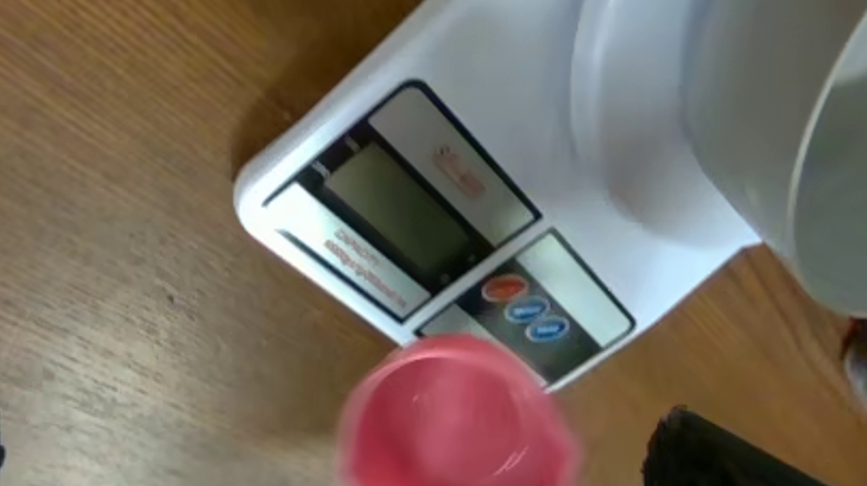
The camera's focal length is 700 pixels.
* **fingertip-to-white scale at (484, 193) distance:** 119 millimeters
